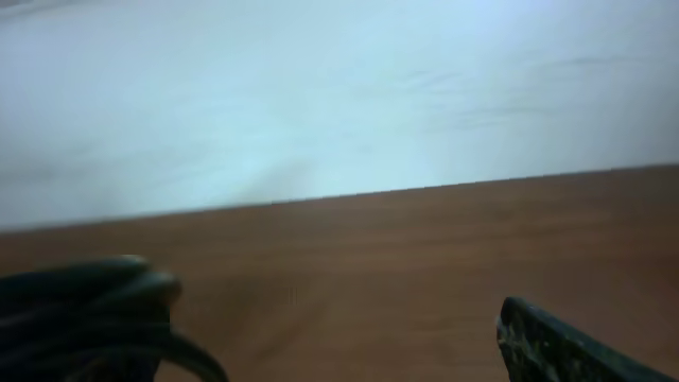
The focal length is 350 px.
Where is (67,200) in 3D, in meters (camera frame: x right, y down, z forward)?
(-0.506, 0.020, 0.640)

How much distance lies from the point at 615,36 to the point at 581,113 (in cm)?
10.2

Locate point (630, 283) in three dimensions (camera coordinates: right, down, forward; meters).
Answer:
(0.349, 0.112, 0.405)

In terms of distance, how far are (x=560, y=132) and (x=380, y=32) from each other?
29.9 cm

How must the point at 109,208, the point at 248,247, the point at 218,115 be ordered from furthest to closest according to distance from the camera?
the point at 109,208 > the point at 248,247 > the point at 218,115

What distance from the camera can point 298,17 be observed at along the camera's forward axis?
0.394 metres

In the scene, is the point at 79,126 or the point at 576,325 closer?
the point at 576,325

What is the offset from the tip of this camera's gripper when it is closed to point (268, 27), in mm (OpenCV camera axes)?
(-79, -225, 308)

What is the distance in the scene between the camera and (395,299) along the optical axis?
450mm

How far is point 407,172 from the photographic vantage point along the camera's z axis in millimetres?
554

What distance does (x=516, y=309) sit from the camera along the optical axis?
0.087 m

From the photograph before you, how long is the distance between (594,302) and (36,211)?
36.84 inches

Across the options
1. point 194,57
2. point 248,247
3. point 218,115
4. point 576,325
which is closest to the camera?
point 576,325

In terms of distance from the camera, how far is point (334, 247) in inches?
20.74

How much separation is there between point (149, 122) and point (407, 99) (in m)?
0.377

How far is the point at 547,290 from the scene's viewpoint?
0.419m

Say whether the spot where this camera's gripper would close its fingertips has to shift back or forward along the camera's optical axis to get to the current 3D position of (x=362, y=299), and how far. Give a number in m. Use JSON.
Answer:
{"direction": "forward", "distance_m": 0.364}

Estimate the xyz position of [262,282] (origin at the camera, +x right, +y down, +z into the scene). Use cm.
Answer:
(-11.0, 13.8, 50.9)

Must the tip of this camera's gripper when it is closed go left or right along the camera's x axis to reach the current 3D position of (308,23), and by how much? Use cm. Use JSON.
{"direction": "left", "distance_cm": 3.3}

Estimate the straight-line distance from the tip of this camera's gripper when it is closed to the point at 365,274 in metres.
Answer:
0.401

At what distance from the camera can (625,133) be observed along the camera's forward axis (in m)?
0.482

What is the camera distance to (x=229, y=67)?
1.446ft

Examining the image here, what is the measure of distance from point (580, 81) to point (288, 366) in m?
0.510

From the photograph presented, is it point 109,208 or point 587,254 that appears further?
point 109,208

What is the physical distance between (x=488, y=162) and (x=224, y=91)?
1.324 feet

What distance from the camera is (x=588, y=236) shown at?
45.7 centimetres
